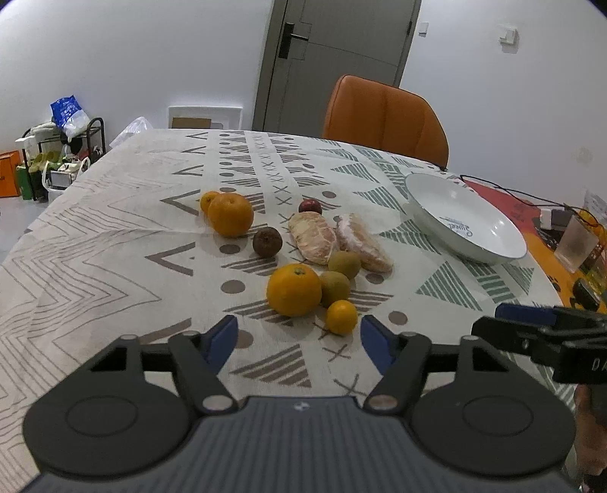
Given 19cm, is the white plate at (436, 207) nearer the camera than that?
Nope
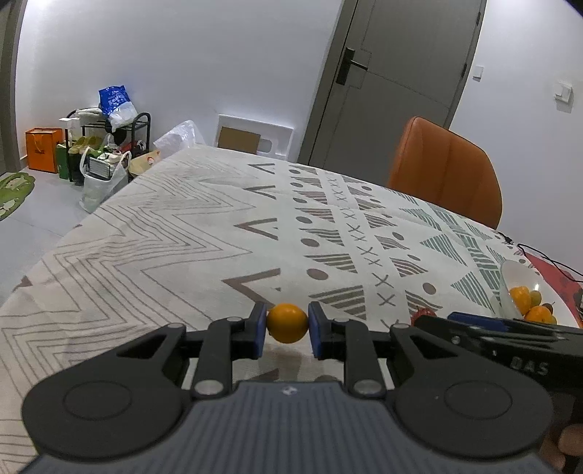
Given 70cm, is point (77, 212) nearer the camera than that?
Nope
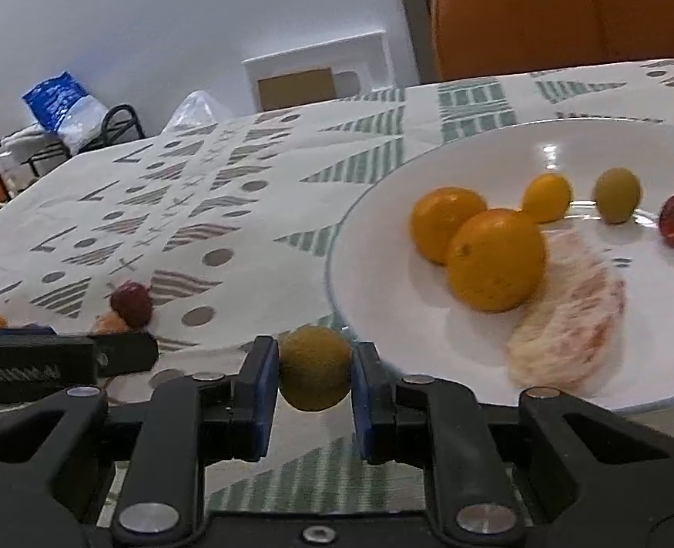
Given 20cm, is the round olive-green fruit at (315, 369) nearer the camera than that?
Yep
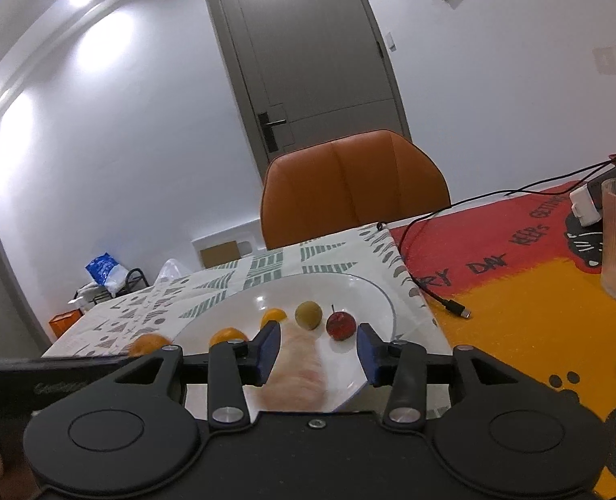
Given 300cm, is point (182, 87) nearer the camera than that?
Yep
